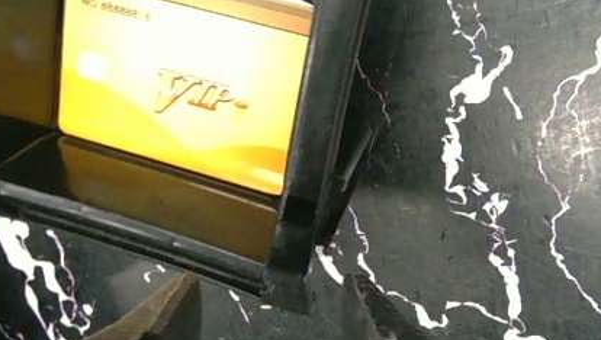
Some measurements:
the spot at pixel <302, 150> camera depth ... 134 millimeters.
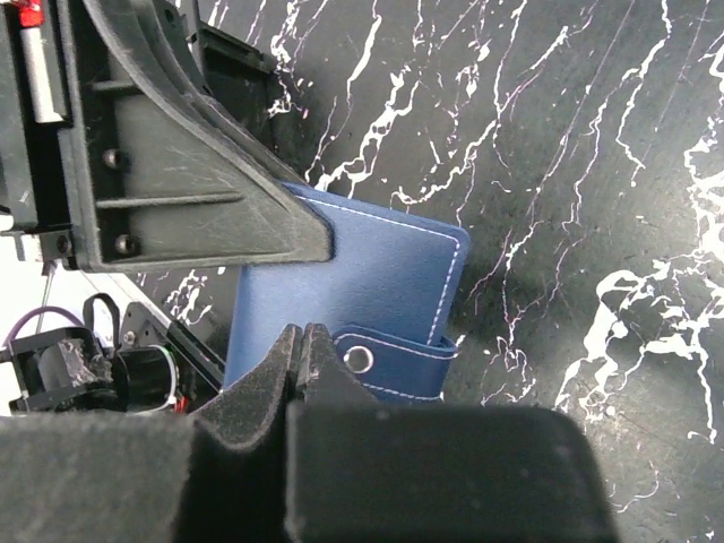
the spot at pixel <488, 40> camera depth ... 312 millimeters.
